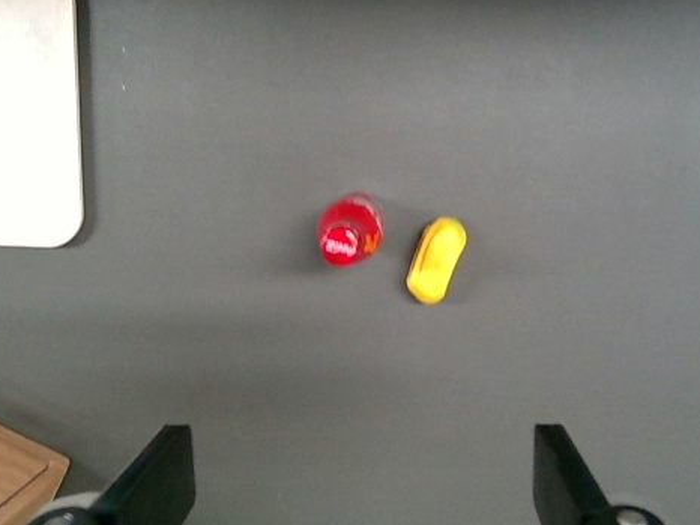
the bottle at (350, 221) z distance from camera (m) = 0.420
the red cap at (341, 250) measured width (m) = 0.025
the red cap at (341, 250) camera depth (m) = 0.393
